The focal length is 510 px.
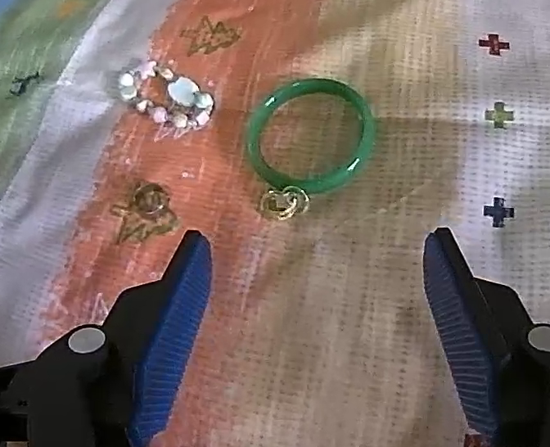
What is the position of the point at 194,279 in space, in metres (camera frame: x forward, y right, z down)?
(0.115, -0.018, 0.013)

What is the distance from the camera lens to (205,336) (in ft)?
0.796

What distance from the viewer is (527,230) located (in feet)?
0.746

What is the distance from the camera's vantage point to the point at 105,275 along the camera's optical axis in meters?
0.264

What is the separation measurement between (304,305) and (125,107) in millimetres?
173

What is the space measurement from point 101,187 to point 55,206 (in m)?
0.033

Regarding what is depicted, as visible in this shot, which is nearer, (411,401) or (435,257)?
(435,257)

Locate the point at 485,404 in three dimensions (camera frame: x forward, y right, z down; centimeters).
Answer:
(7.6, 3.4, 3.2)

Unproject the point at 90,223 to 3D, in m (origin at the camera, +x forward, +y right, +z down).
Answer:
(0.280, -0.107, 0.003)

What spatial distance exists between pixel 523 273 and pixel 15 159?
31.4cm

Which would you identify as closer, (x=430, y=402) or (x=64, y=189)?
(x=430, y=402)

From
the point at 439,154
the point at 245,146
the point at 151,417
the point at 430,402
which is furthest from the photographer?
the point at 245,146

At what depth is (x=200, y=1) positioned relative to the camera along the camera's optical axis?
0.341 m

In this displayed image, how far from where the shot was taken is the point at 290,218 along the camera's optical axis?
10.22 inches

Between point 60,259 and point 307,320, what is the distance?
144mm

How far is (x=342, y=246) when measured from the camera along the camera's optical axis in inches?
9.74

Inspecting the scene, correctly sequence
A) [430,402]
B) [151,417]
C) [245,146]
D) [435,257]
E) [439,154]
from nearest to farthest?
[151,417] → [435,257] → [430,402] → [439,154] → [245,146]

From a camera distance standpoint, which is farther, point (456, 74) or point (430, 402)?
point (456, 74)

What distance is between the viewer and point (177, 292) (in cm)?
10.2

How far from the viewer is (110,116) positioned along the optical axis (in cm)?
31.0

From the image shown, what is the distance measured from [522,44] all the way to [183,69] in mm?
219

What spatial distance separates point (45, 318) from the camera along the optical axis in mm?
258
